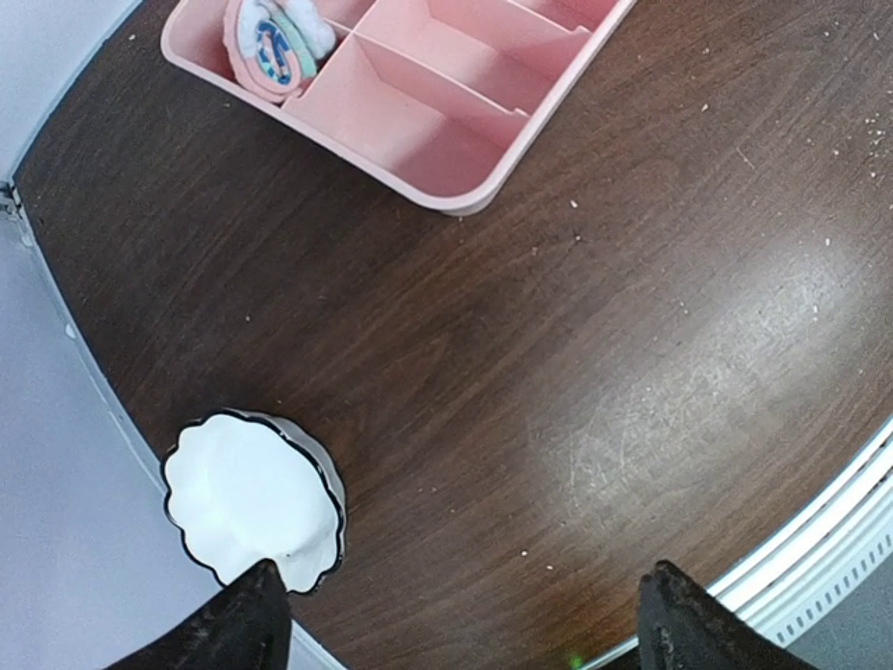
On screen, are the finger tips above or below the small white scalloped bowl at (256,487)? Below
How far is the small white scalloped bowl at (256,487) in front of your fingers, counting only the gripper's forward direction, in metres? About 0.175 metres
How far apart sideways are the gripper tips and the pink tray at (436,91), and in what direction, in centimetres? Left: 1.6 centimetres
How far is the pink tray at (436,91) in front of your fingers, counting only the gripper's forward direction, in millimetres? About 216 millimetres
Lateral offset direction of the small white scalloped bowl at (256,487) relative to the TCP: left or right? Left
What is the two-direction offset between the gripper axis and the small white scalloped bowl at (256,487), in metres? Left: 0.149 metres and down: 0.132 metres
